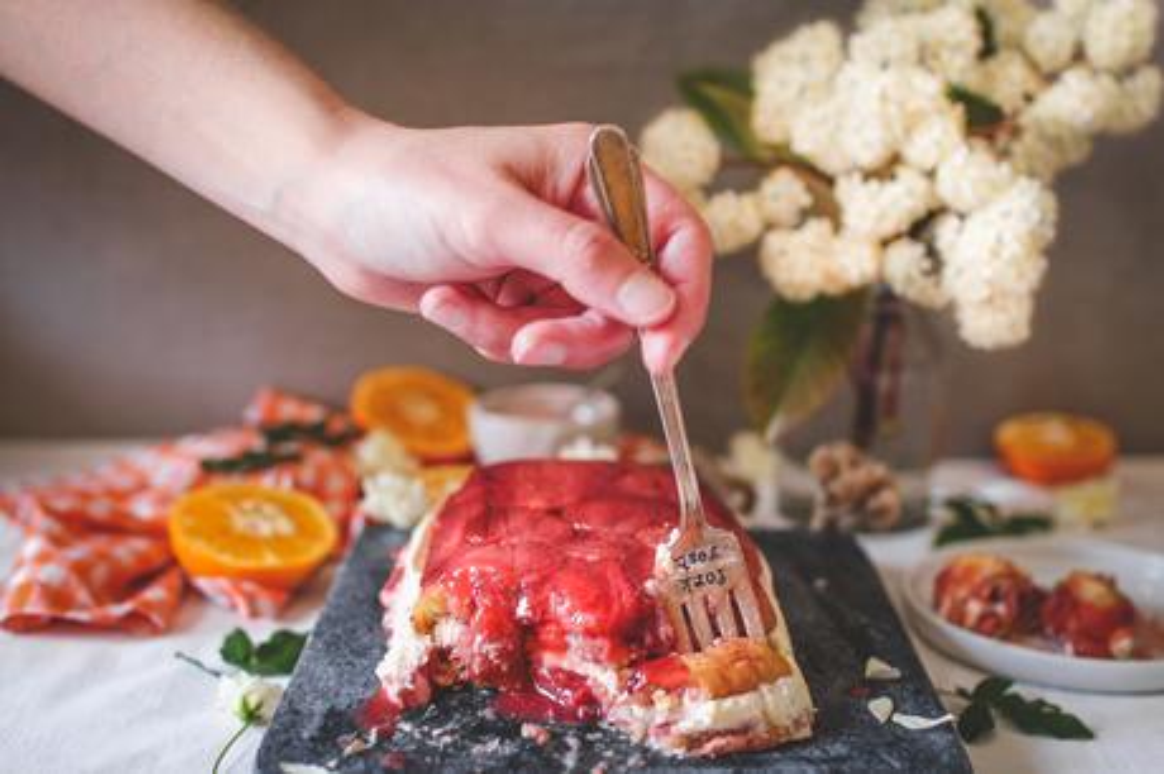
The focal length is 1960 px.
How long is the orange fruit at (251, 534) please? Answer: Taking its longest dimension, the orange fruit at (251, 534) measures about 7.0 cm.
How far does the fork extend at its longest? Answer: Judging from the image, the fork is about 19.2 cm long.
For the log: distance between the fork at (694, 542) and the orange fruit at (251, 534)? Answer: Between the fork at (694, 542) and the orange fruit at (251, 534), the distance is 21.2 cm.
